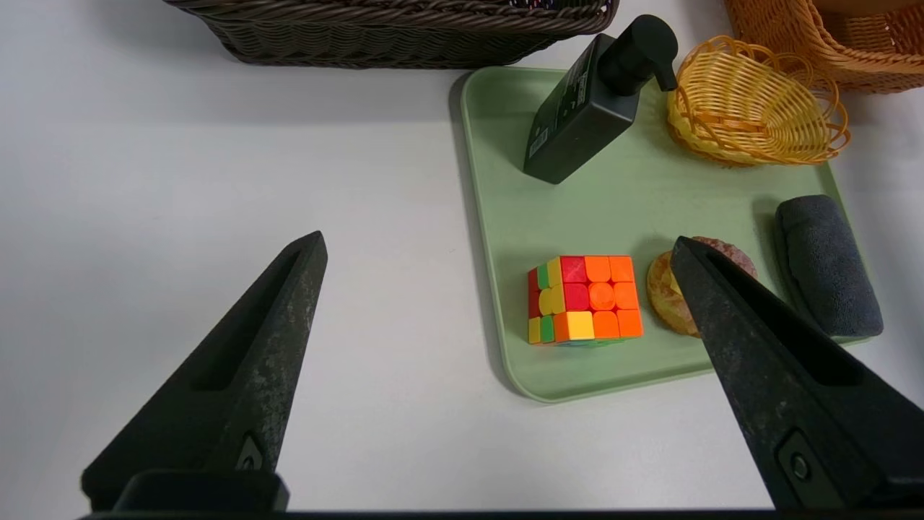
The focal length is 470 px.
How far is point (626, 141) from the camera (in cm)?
41.3
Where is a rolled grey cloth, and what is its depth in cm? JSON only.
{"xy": [826, 264], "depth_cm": 38.4}
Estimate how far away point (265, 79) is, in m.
0.341
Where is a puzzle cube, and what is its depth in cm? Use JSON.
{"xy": [588, 298], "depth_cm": 29.9}
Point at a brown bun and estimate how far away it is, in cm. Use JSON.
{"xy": [664, 292], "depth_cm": 35.4}
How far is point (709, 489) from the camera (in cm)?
35.0
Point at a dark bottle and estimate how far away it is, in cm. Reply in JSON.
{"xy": [581, 119], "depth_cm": 29.4}
